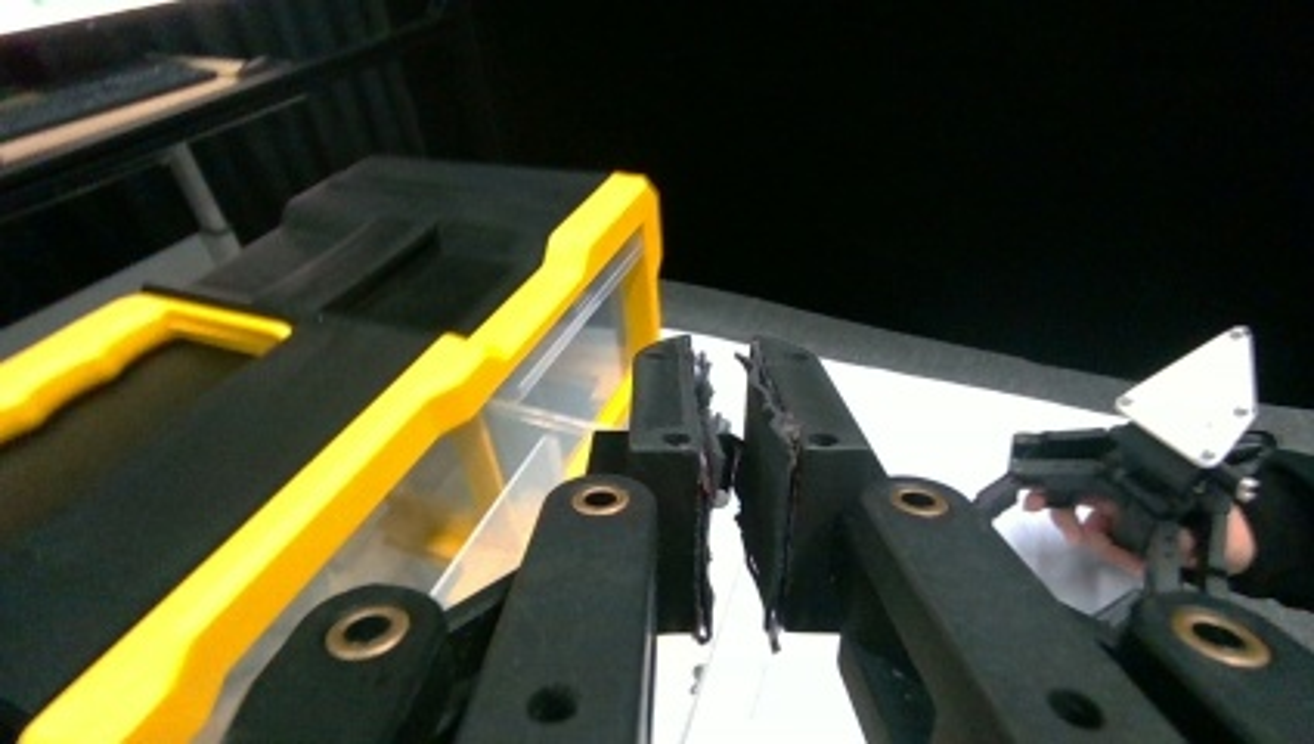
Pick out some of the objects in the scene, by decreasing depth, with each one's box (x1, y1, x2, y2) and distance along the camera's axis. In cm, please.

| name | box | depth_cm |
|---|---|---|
| black keyboard | [0, 59, 217, 143] | 127.2 |
| white paper sheet | [654, 335, 1137, 744] | 43.1 |
| black and yellow toolbox | [0, 158, 660, 744] | 19.0 |

